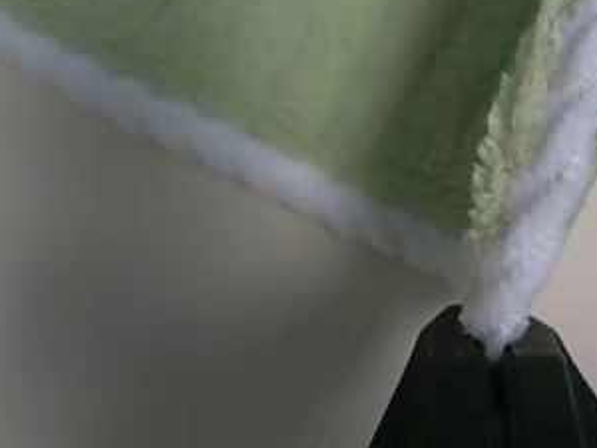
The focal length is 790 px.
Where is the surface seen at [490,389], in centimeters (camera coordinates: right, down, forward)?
(2.2, 1.9, 8.9)

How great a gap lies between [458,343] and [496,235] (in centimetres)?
1.4

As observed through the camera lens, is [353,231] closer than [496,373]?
No

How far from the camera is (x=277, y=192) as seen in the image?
0.536ft

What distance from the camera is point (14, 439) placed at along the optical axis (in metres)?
0.173

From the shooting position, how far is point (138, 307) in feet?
0.559

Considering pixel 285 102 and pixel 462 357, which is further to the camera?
pixel 285 102

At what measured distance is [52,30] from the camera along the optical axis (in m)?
0.161

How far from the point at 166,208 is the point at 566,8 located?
98 millimetres

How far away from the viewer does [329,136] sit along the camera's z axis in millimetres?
161

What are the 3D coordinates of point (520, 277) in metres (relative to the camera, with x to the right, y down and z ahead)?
(0.027, 0.007, 0.094)

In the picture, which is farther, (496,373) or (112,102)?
(112,102)

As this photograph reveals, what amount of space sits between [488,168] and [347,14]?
6.8 cm

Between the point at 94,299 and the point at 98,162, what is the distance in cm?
2.9

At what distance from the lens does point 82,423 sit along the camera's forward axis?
0.567 feet

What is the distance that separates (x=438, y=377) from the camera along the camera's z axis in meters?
0.089

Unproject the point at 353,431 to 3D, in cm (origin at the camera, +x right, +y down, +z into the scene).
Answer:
(1.2, 4.6, 17.3)

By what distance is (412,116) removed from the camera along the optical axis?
0.157 meters

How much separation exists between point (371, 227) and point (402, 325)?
0.023m

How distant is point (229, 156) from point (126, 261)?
31 mm

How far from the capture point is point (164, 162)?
16.6 centimetres
